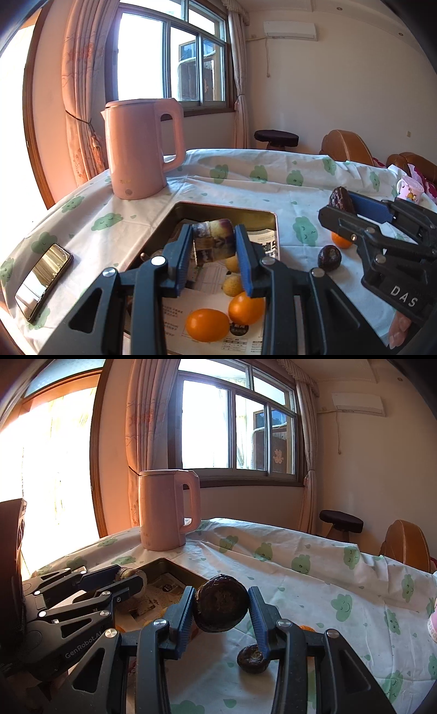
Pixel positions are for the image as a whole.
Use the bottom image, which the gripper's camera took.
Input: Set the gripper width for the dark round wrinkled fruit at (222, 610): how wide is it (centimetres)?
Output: about 4.1 cm
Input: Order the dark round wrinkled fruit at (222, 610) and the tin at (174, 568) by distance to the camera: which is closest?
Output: the dark round wrinkled fruit
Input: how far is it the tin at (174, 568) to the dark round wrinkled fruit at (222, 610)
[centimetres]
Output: about 21.3 cm
